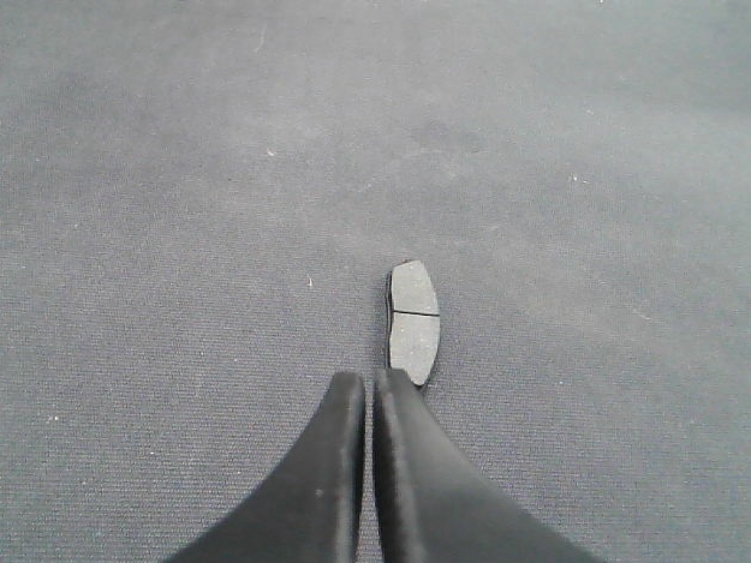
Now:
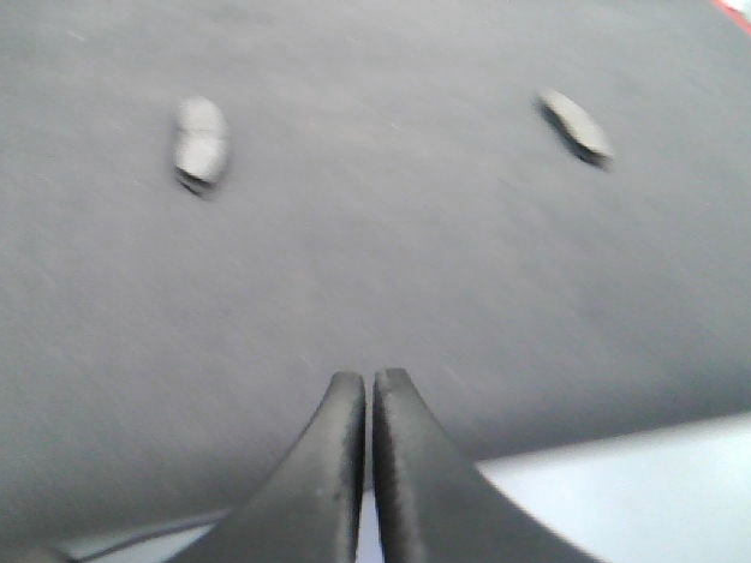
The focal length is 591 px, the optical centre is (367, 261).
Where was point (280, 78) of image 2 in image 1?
[494, 228]
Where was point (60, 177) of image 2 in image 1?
[251, 360]
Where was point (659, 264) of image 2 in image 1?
out of view
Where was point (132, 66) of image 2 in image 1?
[330, 200]
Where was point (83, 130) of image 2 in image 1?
[277, 290]
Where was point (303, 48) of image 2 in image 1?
[517, 185]
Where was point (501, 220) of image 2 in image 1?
out of view
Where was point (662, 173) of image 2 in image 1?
out of view
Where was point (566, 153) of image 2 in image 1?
out of view
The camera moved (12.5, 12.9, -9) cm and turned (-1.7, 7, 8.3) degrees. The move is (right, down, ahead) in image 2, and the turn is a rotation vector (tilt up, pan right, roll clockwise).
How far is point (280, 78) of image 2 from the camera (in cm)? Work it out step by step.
In image 1: (494, 228)
Lens distortion: small
Corrected for the turn = (494, 228) rotated by (1.7, -7, -8.3) degrees = (413, 199)
Shift in x = 413 − 280 = 133 px
Pixels from centre = 413 − 367 = 46 px
Depth = (focal length × move right − pixels from centre × move ahead) ÷ shift = (591 × 12.5 − 46 × (-9)) ÷ 133 = (7387.5 − (-414)) ÷ 133 = 7801.5 ÷ 133 = 58.7 cm
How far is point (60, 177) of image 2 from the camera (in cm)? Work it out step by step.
In image 1: (251, 360)
Lens distortion: small
Corrected for the turn = (251, 360) rotated by (1.7, -7, -8.3) degrees = (190, 366)
Shift in y = 366 − 177 = 189 px
Pixels from centre = 366 − 261 = 105 px
Depth = (focal length × move down − pixels from centre × move ahead) ÷ shift = (591 × 12.9 − 105 × (-9)) ÷ 189 = (7623.9 − (-945)) ÷ 189 = 8568.9 ÷ 189 = 45.3 cm
